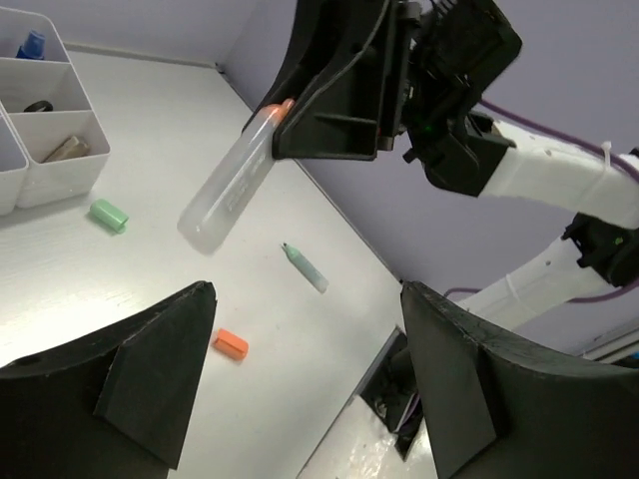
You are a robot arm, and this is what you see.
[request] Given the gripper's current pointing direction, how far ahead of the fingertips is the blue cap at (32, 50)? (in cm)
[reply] about 33.2 centimetres
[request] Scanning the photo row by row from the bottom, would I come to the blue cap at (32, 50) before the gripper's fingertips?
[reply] no
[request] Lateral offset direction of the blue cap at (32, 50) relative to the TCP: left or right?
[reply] left
